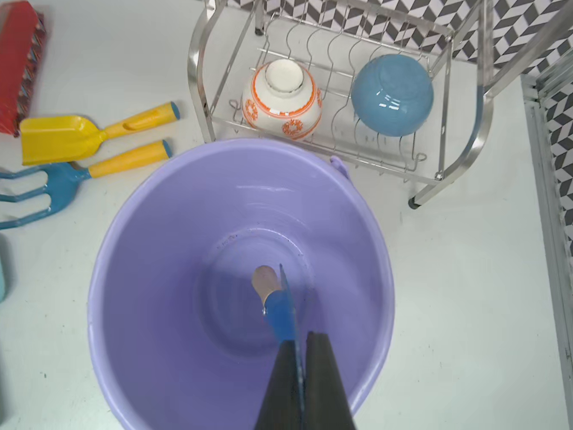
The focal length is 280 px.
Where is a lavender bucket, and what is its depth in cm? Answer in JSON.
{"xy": [170, 250], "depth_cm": 26.3}
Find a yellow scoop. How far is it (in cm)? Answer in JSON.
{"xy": [60, 138], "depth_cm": 39.3}
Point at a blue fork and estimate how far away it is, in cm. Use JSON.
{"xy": [50, 188], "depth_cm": 37.7}
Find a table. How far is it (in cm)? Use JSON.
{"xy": [449, 272], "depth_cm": 40.2}
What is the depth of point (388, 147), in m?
0.456
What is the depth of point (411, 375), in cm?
35.3
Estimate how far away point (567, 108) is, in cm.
53.2
